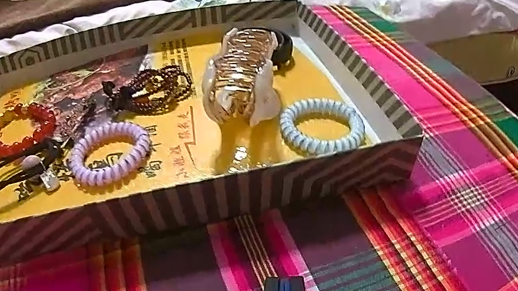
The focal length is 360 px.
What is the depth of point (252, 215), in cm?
19.0
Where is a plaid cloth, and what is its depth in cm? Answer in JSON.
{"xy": [455, 276], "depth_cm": 16.7}
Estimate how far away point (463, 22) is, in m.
0.716
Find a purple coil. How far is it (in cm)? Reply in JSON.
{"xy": [119, 130], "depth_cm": 21.7}
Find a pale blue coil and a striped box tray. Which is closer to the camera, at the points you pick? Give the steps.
Pale blue coil: pixel (325, 109), depth ≈ 24.3 cm
Striped box tray: pixel (262, 188), depth ≈ 17.4 cm
Comparison: 17.4 < 24.3
Answer: striped box tray
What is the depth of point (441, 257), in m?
0.175
